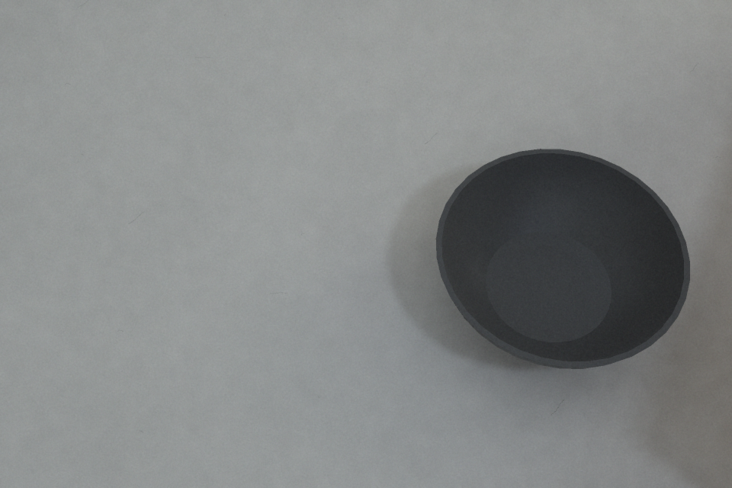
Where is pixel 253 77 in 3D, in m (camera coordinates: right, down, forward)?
(-0.072, -0.107, 0.561)

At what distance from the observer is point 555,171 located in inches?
19.15

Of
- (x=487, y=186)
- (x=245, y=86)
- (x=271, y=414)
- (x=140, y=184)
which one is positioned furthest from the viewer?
(x=245, y=86)

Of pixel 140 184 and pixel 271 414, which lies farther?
pixel 140 184

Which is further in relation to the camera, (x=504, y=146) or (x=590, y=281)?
(x=504, y=146)

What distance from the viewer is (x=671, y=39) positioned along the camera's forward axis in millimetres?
581

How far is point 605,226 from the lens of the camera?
0.488m

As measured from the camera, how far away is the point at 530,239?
495mm

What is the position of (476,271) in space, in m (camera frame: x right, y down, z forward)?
(0.061, 0.015, 0.479)

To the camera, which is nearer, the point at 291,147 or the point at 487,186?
the point at 487,186

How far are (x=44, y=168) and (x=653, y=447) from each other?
0.376m

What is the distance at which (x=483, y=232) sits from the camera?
48.7cm

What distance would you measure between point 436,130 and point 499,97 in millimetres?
49

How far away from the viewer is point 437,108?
1.802ft

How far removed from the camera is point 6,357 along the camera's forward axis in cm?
46.1

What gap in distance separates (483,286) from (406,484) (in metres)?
0.116

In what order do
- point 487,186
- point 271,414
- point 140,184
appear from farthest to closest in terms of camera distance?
point 140,184
point 487,186
point 271,414

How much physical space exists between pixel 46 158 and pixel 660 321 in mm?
362

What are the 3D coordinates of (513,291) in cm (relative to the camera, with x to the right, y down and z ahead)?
(8.1, 2.6, 47.8)

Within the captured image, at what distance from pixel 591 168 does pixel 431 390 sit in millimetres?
150

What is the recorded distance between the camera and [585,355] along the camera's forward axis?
445 millimetres

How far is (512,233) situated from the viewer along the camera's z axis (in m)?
0.495

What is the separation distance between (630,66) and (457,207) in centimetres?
18.5
